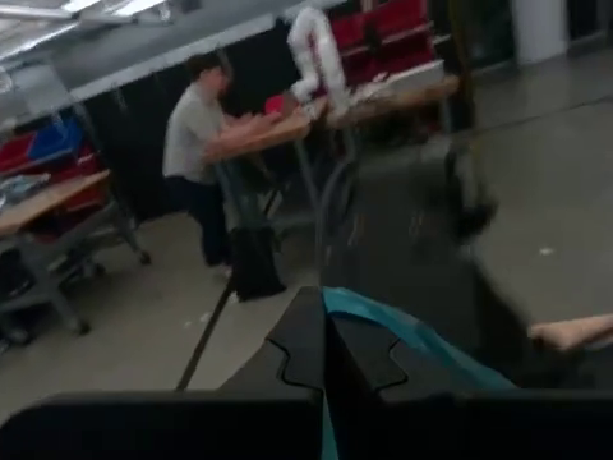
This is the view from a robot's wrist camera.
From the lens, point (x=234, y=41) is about 4.53m away.
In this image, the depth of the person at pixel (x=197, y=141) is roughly 2.68m.
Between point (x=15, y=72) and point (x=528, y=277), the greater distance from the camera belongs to point (x=15, y=72).
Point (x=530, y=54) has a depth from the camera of 5.48m.
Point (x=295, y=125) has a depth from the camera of 2.54m.
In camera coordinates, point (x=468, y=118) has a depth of 4.45m.
